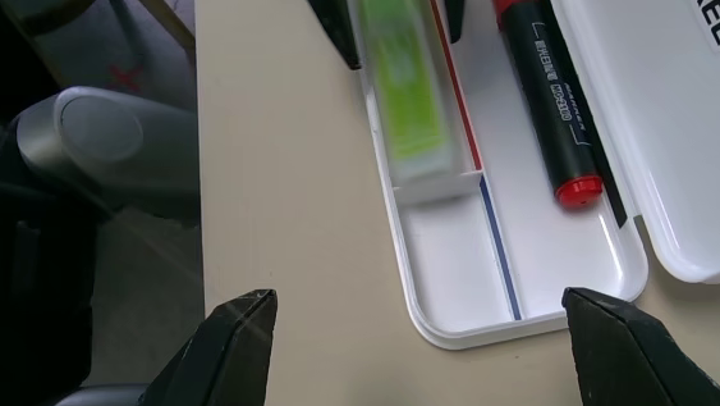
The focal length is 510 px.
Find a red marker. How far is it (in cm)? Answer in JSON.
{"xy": [560, 128], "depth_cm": 19.2}
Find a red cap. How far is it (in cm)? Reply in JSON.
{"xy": [583, 190], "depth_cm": 18.5}
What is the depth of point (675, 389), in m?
0.08
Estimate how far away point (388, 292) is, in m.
0.20
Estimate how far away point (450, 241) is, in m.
0.20
